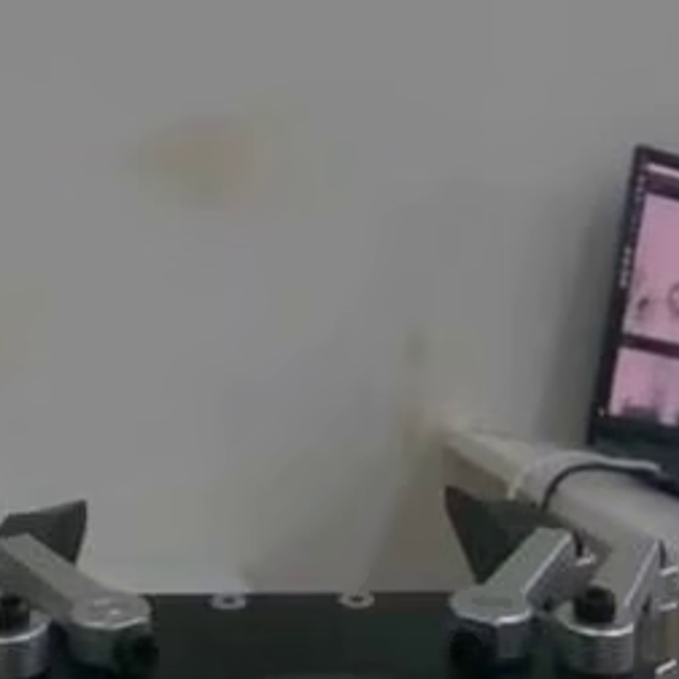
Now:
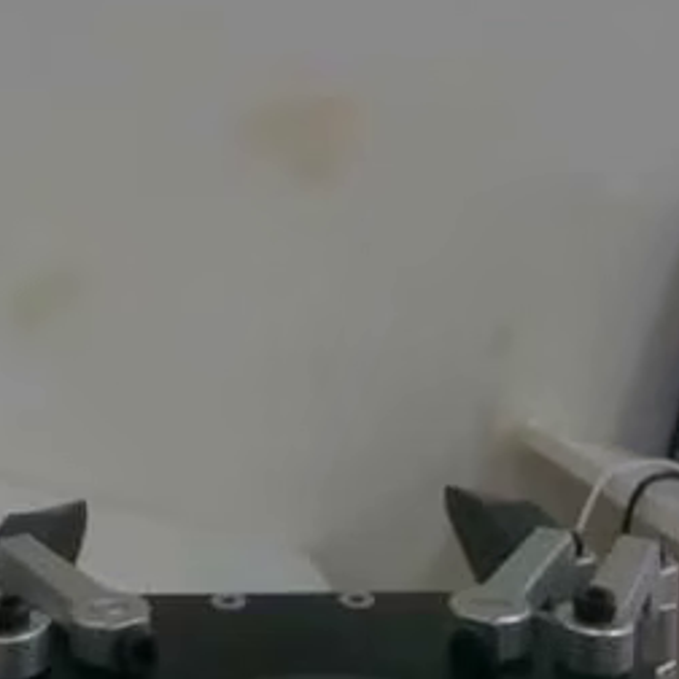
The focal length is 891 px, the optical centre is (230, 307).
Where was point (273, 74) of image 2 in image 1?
[159, 102]
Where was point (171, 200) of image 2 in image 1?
[67, 239]
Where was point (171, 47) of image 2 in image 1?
[51, 84]
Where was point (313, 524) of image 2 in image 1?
[246, 549]
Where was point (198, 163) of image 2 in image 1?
[91, 198]
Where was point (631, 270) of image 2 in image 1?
[536, 263]
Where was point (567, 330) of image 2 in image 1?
[479, 328]
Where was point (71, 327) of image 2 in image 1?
out of view
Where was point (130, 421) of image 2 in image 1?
[48, 467]
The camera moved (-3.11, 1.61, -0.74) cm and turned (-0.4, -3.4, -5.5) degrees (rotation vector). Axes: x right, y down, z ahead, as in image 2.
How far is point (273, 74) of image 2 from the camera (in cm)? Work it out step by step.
In image 1: (159, 102)
Lens distortion: small
Corrected for the turn = (159, 102) rotated by (0.4, 3.4, 5.5) degrees = (232, 93)
Parallax in x = 232 - 273 = -41 px
Pixels from centre = 232 - 230 = 2 px
Depth = (focal length * move right - pixels from centre * move ahead) / parallax = (891 * (-3.11) - 2 * (-0.74)) / (-41) = (-2771.01 - (-1.48)) / (-41) = -2769.53 / (-41) = 67.5 cm
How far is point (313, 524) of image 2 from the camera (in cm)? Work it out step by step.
In image 1: (246, 549)
Lens distortion: small
Corrected for the turn = (246, 549) rotated by (0.4, 3.4, 5.5) degrees = (276, 546)
Parallax in x = 276 - 313 = -37 px
Pixels from centre = 276 - 230 = 46 px
Depth = (focal length * move right - pixels from centre * move ahead) / parallax = (891 * (-3.11) - 46 * (-0.74)) / (-37) = (-2771.01 - (-34.04)) / (-37) = -2736.97 / (-37) = 74.0 cm
